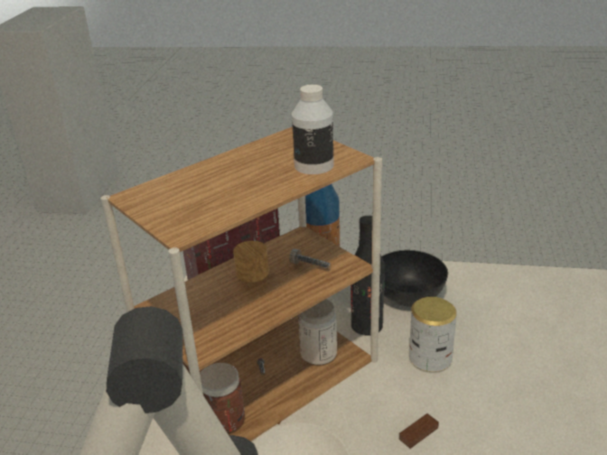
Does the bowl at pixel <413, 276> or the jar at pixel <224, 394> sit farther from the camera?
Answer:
Farther: the bowl
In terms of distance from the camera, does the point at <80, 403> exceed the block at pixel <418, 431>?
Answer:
yes
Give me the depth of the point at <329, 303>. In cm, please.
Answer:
Estimated at 115.0 centimeters.
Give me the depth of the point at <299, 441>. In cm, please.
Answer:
Depth: 102.4 centimeters.
